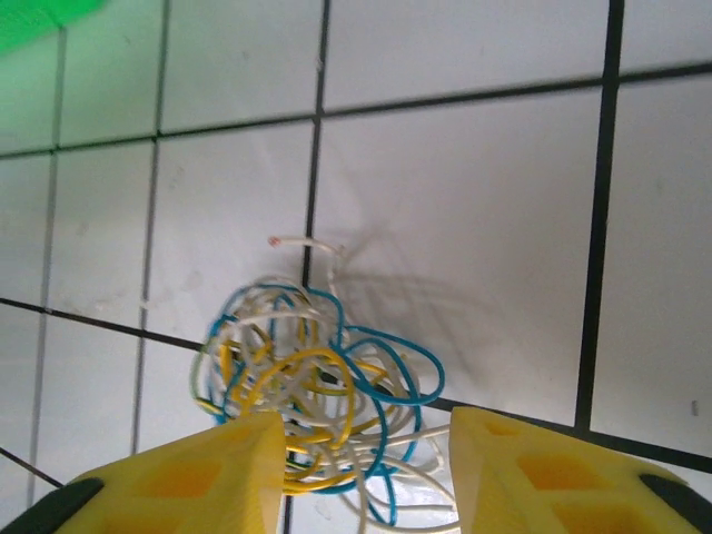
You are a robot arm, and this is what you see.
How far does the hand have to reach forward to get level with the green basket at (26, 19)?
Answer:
8.6 inches
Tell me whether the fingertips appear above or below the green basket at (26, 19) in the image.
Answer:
below
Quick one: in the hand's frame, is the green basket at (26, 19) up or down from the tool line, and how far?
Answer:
up by 3.5 inches
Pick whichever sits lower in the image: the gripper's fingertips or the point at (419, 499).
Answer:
the point at (419, 499)
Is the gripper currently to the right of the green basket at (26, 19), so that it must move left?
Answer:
yes
